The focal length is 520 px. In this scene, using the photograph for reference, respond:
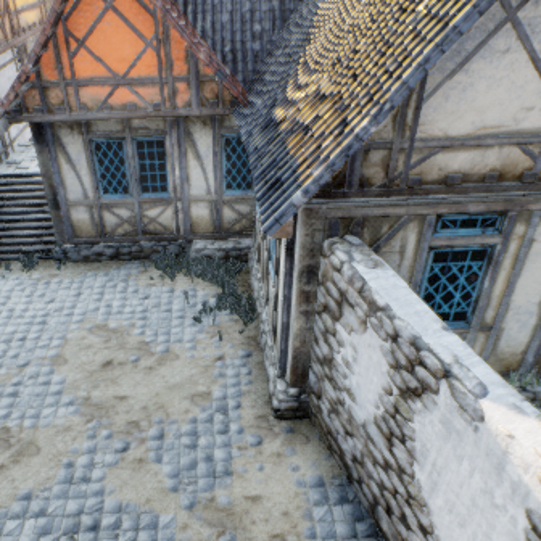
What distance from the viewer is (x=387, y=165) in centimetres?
649

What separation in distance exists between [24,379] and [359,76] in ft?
22.8

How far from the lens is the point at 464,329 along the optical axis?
7.67 meters

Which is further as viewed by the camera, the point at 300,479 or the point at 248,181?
the point at 248,181

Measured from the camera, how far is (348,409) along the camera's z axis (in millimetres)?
6592

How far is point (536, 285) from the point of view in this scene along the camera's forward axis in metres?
7.44

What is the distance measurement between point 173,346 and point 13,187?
21.7ft

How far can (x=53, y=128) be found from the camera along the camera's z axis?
10.4 metres

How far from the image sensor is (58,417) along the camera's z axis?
768 cm

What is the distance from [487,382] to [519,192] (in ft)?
10.5

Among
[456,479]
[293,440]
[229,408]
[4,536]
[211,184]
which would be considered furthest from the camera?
[211,184]

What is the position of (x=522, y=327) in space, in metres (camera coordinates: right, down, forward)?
(3.58, 0.87, 7.82)

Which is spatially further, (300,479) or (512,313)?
(512,313)

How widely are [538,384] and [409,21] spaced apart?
18.3 ft

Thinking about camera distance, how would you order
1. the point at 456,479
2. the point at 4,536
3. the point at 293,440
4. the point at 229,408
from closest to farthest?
1. the point at 456,479
2. the point at 4,536
3. the point at 293,440
4. the point at 229,408

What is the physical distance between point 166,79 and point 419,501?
8.11 m

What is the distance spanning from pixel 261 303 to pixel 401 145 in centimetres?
448

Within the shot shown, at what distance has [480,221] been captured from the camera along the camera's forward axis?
6.80 meters

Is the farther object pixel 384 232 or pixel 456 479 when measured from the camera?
pixel 384 232

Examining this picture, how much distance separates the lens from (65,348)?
912cm

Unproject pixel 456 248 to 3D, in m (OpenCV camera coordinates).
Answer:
(2.34, -0.24, 6.97)

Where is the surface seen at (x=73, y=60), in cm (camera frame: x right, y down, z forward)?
(-360, -376, 935)

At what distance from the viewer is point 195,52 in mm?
8948
